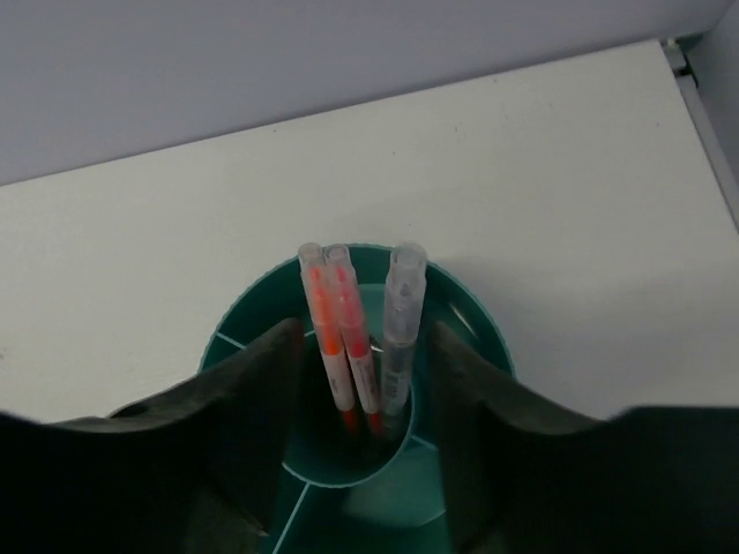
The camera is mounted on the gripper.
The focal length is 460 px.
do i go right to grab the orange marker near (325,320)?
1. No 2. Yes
1
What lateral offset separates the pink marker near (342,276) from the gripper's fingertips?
Left 0.7 cm
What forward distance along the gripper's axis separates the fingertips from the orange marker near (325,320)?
1.1 cm
